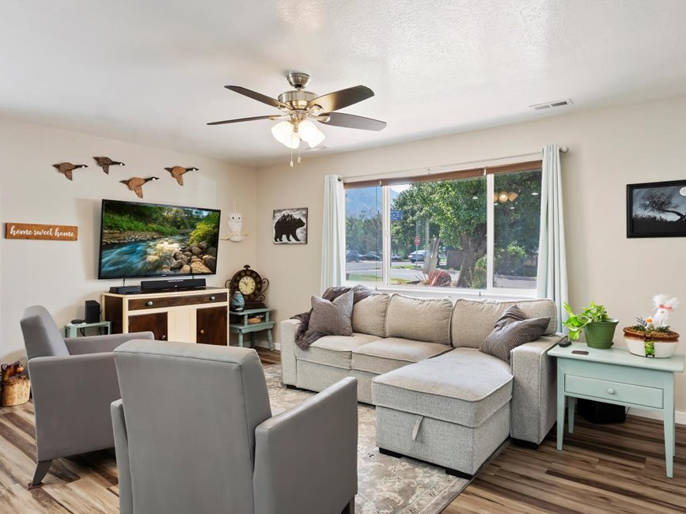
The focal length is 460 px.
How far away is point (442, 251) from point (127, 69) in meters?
3.20

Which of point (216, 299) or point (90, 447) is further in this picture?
point (216, 299)

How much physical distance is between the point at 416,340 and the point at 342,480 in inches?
86.0

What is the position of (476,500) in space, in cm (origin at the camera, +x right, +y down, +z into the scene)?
(71, 129, 243)

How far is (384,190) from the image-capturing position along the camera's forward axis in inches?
204

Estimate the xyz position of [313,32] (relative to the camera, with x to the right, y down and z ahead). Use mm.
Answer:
(-153, -1212, 2492)

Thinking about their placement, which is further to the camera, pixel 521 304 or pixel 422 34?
pixel 521 304

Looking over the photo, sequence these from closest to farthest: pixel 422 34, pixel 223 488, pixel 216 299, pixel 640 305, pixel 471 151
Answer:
pixel 223 488, pixel 422 34, pixel 640 305, pixel 471 151, pixel 216 299

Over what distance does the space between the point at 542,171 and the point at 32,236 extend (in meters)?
4.67

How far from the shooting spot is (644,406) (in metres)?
2.72

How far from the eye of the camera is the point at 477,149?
4414 millimetres

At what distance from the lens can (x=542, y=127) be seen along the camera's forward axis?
4.02 meters

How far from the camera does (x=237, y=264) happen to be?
6.19m

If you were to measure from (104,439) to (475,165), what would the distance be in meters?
3.70

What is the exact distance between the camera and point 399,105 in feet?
12.1

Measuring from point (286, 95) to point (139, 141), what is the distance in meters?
2.76

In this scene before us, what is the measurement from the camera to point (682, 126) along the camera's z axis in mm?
3365

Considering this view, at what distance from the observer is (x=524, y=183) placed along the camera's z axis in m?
4.19

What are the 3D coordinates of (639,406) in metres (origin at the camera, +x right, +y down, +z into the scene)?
(1.80, 0.91, 2.73)

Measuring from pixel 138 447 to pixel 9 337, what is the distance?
3.26 metres

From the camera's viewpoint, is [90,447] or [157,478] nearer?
[157,478]

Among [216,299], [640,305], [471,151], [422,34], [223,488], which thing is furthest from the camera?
[216,299]

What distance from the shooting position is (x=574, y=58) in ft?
9.01
